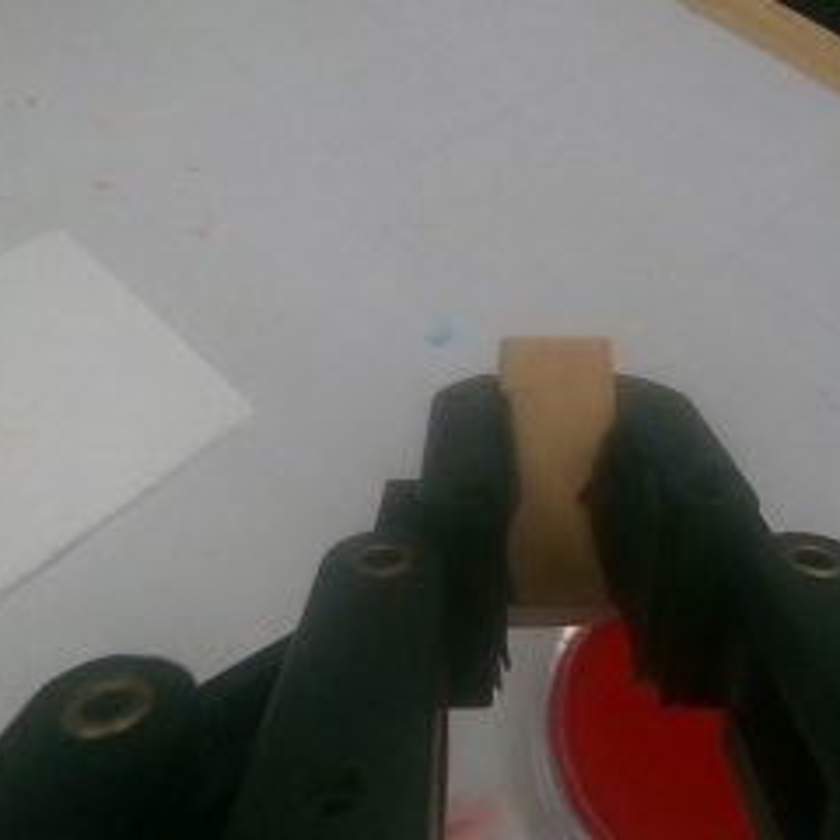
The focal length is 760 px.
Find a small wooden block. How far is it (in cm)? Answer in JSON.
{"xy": [551, 460], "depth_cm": 10.1}
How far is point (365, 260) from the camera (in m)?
0.273
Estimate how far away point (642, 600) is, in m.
0.085
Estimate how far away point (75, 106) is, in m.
0.298
